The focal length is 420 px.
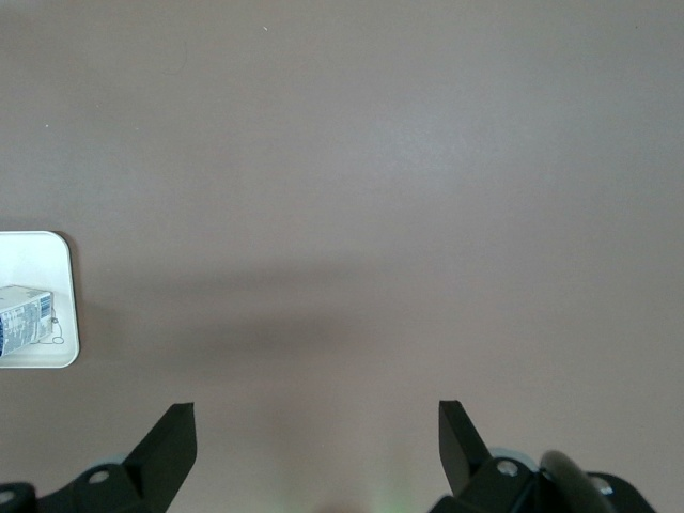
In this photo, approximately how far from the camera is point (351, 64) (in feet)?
1.912

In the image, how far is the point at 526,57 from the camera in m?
0.571

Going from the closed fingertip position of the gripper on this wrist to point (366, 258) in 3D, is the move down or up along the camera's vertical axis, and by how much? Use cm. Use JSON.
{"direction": "up", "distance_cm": 6.0}

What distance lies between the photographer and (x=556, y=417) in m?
0.643

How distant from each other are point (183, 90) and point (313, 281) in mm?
338

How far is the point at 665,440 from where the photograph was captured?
64.1cm

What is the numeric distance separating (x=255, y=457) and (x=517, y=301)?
19.14 inches

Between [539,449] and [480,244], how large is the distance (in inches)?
13.58

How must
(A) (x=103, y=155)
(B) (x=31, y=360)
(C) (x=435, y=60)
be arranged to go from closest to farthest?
(C) (x=435, y=60) < (A) (x=103, y=155) < (B) (x=31, y=360)

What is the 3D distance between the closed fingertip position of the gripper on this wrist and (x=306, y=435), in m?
0.553

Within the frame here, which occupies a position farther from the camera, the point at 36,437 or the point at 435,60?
the point at 36,437

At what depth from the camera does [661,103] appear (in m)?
0.572

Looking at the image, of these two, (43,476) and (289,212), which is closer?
(289,212)

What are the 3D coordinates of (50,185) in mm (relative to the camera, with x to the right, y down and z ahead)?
(-449, -111, 626)

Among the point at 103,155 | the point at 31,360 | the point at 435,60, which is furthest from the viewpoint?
the point at 31,360

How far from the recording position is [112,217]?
62.8 centimetres

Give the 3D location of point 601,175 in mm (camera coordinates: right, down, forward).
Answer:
(369, -119, 590)

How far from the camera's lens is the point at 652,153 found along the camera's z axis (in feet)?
1.910

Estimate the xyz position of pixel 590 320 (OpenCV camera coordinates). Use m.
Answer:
(0.371, 0.093, 0.620)

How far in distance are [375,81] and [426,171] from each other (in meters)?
0.146

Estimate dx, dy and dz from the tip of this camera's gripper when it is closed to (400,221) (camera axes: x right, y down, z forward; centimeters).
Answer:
(9.3, -11.3, 44.7)

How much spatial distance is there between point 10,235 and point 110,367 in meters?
0.255

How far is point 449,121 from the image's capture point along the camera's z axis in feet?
1.930

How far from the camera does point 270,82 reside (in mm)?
591

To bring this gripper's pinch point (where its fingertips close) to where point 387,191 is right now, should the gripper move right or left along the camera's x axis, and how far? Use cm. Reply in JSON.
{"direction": "right", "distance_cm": 7.3}

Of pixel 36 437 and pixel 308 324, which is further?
pixel 36 437

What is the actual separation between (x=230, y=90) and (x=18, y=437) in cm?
67.0
